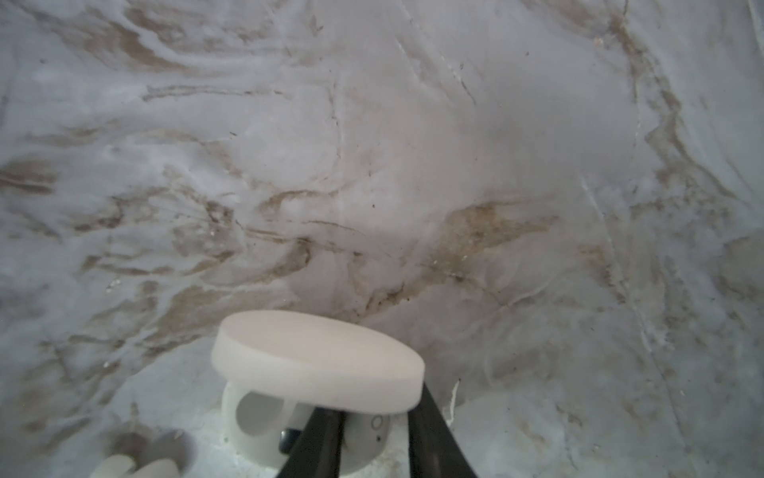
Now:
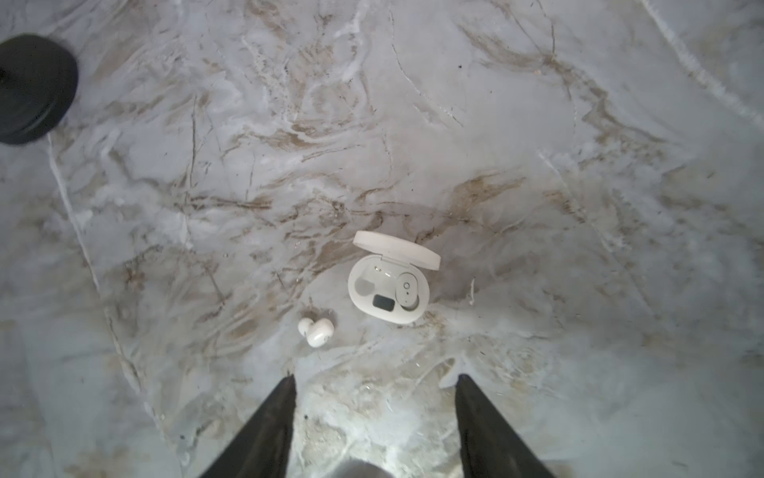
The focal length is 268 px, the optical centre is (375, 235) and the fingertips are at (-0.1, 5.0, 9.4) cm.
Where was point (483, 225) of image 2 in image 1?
[485, 290]
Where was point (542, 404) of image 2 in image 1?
out of view
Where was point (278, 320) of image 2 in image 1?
[49, 451]
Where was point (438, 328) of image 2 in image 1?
[388, 469]
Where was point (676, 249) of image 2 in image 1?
[721, 355]
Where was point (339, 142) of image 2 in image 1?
[236, 75]
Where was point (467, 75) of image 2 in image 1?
[494, 10]
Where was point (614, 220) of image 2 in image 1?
[660, 304]
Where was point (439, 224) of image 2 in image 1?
[413, 277]
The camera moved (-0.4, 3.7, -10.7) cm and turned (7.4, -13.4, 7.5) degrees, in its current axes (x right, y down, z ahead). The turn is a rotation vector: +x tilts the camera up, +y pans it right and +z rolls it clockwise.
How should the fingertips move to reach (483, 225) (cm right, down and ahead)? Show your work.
Same point in image 1: (485, 290)
Lens distortion: small
Corrected for the turn = (485, 290) rotated by (-7.4, 13.4, -7.5) degrees = (584, 316)
Shift in x = 584 - 483 = 101 px
Pixels from centre = 584 - 375 = 209 px
Depth = (focal length * move right - pixels from centre * move ahead) / shift = (268 * (-0.4) - 209 * (-10.7)) / 101 = (-107.2 - (-2236.3)) / 101 = 2129.1 / 101 = 21.1 cm
Right of the camera = (x - centre x) * depth / focal length = (483 - 375) * 21.1 / 268 = 8.5 cm
Down from the camera = (y - centre y) * depth / focal length = (225 - 235) * 21.1 / 268 = -0.8 cm
Offset = (right, down, depth) - fingertips = (8.5, -0.8, 21.1) - (-0.1, 5.0, 9.4) = (8.6, -5.8, 11.7) cm
Between the fingers? no
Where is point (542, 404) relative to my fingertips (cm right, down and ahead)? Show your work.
Same point in image 1: out of view, so can't triangulate
Depth ~ 18.4 cm
Right of the camera ~ 11.5 cm
Down from the camera ~ 10.9 cm
Offset = (right, down, depth) - fingertips = (11.5, 10.9, 18.4) - (-0.1, 5.0, 9.4) = (11.6, 5.9, 9.0) cm
Between the fingers? no
